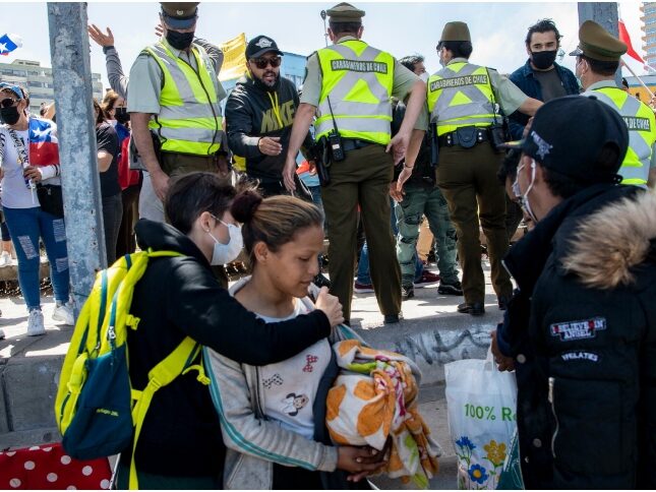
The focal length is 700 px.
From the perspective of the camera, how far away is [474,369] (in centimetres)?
248

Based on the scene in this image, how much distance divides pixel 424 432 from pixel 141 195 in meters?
2.95

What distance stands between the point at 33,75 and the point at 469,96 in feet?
65.3

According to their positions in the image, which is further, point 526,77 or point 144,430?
point 526,77

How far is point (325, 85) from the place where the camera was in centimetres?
459

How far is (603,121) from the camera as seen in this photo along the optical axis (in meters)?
1.81

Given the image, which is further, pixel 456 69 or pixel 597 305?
pixel 456 69

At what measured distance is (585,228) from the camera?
1660mm

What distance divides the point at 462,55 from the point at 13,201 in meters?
3.54

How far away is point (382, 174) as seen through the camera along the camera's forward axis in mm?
4662

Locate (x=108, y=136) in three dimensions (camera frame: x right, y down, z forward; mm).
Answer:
(-1979, -985, 6301)

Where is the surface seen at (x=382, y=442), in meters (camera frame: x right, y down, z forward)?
(0.17, 0.61, 2.19)

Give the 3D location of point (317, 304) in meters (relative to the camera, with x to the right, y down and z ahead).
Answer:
(-0.03, 0.20, 2.34)

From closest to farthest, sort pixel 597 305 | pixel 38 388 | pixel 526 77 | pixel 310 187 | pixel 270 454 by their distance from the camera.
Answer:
pixel 597 305, pixel 270 454, pixel 38 388, pixel 526 77, pixel 310 187

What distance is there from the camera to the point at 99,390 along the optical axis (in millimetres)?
2088

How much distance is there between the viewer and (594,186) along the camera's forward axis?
1813mm

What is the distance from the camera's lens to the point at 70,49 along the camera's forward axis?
433 centimetres

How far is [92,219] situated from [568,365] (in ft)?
11.5

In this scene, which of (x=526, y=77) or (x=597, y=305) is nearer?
(x=597, y=305)

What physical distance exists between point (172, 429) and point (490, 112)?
11.5 feet

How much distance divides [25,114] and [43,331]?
1.84 meters

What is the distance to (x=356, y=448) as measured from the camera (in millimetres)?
2243

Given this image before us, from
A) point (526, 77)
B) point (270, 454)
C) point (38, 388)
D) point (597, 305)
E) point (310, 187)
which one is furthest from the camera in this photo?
point (310, 187)
